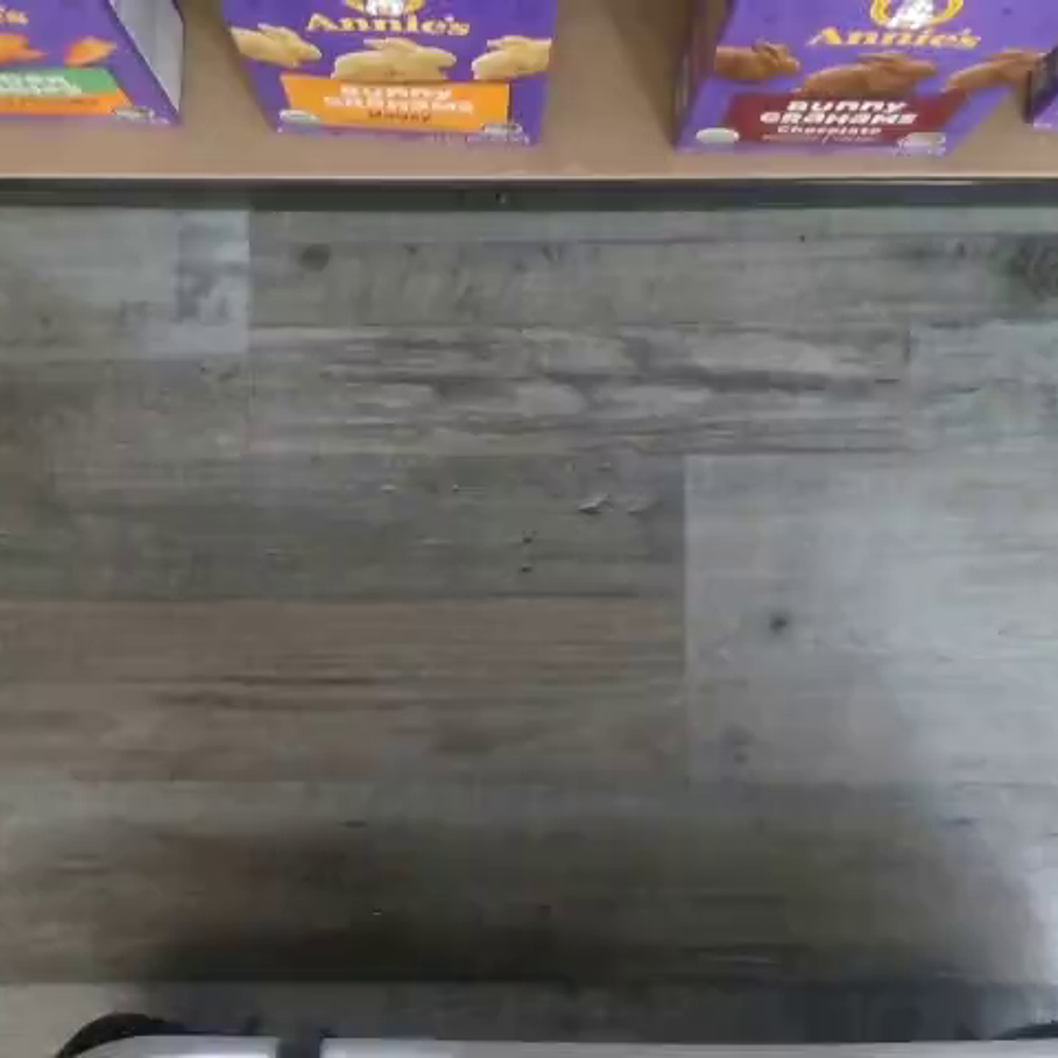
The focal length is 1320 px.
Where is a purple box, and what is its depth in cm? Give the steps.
Location: (821, 76)
Opposite edges: (682, 77), (1028, 77)
Size in the image = 1028 - 682 = 346 px
Physical size ≈ 15.0 cm
Distance from the camera = focal length · physical size / size in the image = 1320 · 15.0 / 346 = 57.2 cm
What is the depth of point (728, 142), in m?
0.669
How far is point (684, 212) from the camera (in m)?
0.760
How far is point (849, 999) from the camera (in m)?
0.741
